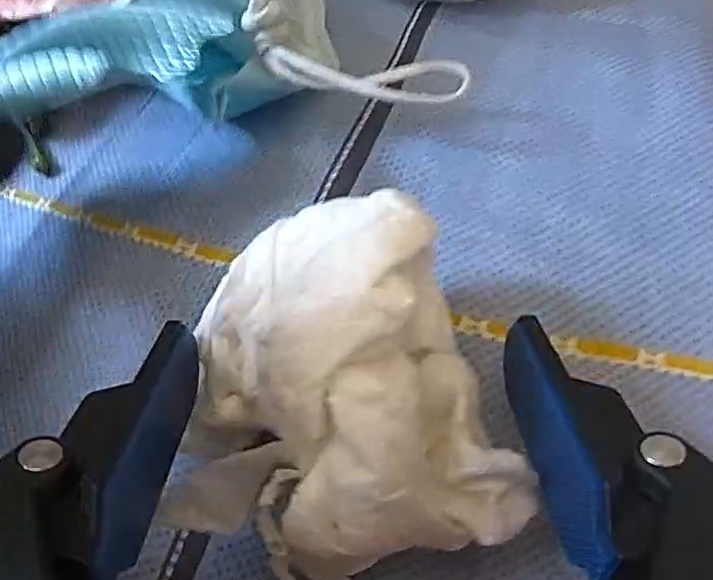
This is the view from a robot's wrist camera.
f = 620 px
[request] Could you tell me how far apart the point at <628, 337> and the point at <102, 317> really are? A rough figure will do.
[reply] 133 mm.
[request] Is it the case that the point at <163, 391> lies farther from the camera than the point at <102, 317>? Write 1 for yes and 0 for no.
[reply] 0
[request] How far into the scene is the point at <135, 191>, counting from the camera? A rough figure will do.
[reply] 182 mm.
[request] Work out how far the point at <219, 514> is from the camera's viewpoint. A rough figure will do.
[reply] 118 mm.
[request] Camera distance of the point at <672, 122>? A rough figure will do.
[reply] 160 mm.
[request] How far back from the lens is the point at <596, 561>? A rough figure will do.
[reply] 73 mm.
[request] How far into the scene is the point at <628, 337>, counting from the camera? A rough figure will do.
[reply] 132 mm.
